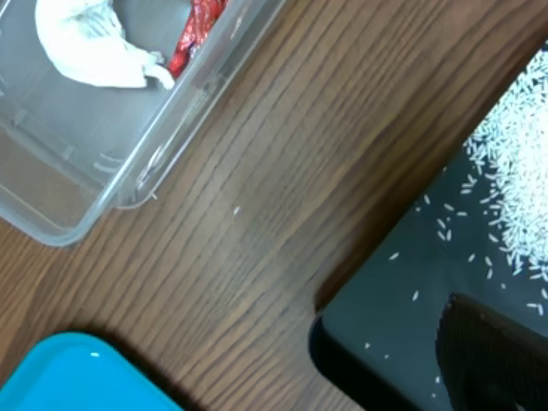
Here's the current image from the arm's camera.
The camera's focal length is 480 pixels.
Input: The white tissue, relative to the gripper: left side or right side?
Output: left
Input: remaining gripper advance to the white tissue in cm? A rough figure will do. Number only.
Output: 23
